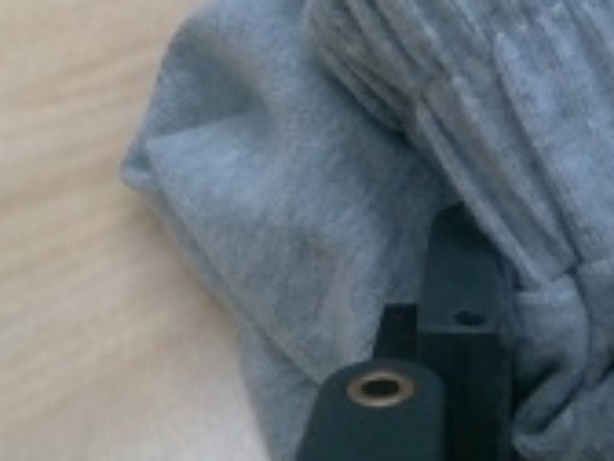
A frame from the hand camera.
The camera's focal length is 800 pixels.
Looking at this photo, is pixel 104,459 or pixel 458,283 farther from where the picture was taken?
pixel 104,459
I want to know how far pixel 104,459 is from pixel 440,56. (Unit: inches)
2.8 inches
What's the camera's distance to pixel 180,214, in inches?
4.3 inches
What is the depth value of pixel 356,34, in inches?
3.7 inches
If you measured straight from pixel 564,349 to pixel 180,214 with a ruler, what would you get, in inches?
2.1 inches
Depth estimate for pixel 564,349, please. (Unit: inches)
3.4 inches
